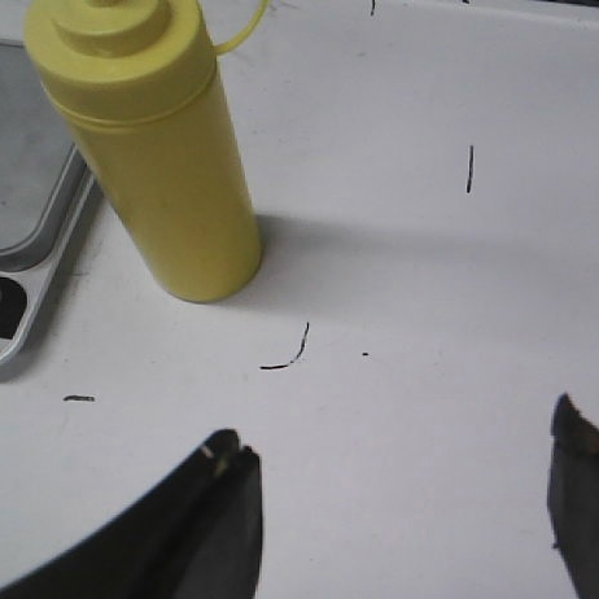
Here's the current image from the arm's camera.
[INFO] end effector line-up move for the bottle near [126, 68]: 0.09 metres left, 0.07 metres up.
[INFO] the bottle depth value: 0.22 metres.
